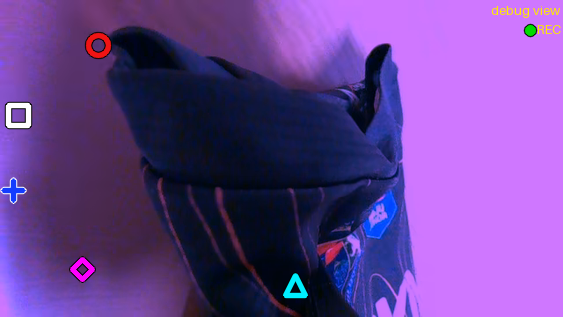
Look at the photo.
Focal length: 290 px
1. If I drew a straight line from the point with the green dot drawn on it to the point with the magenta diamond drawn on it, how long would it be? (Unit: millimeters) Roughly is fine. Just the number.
445
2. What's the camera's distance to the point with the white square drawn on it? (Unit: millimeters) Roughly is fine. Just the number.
89
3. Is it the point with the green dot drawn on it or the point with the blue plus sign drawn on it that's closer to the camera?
point with the blue plus sign drawn on it
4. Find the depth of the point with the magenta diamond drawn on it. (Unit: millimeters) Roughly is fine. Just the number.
101
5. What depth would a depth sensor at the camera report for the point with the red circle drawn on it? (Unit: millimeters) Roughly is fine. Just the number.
101
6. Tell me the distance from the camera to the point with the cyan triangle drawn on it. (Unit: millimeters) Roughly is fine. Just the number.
82
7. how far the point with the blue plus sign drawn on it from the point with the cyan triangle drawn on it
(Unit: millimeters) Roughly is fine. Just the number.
92
